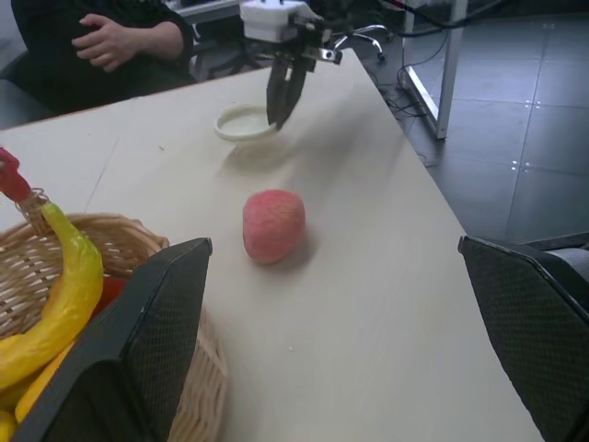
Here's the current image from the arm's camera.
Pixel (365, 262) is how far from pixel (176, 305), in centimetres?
23.4
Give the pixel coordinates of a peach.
(273, 225)
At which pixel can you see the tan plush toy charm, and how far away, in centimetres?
no tan plush toy charm in this image
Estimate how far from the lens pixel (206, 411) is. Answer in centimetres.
19.3
